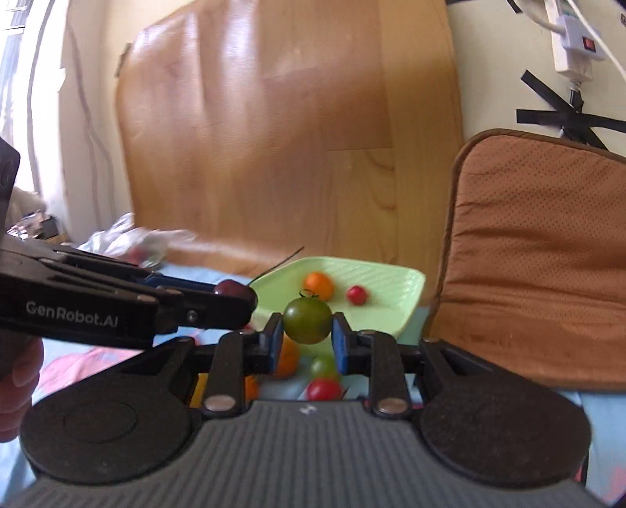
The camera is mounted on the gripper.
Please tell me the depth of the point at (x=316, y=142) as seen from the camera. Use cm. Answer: 37.7 centimeters
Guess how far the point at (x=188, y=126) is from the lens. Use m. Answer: 0.487 meters
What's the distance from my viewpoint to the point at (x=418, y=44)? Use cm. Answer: 25.6 centimeters
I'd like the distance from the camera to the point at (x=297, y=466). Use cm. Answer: 3.8 centimeters
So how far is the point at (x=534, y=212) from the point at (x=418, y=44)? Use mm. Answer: 239 millimeters
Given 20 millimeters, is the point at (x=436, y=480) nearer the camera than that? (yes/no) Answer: No
